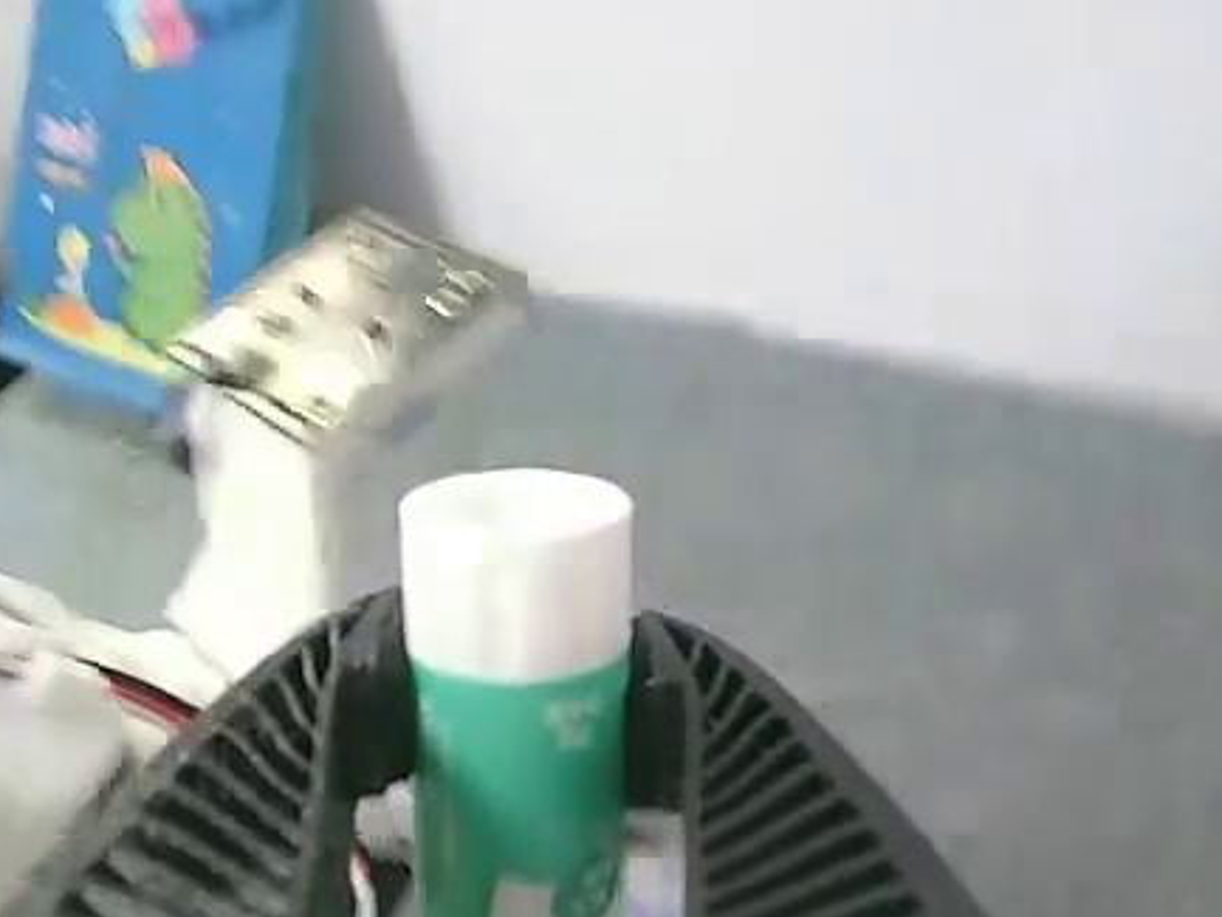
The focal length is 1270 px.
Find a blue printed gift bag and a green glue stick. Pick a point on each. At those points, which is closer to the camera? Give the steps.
Blue printed gift bag: pixel (167, 119), depth ≈ 64.9 cm
Green glue stick: pixel (517, 799), depth ≈ 11.7 cm
Compare the depths: 11.7 < 64.9
Answer: green glue stick
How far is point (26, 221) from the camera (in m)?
0.73
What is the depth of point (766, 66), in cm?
53.5
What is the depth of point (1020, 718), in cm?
43.7
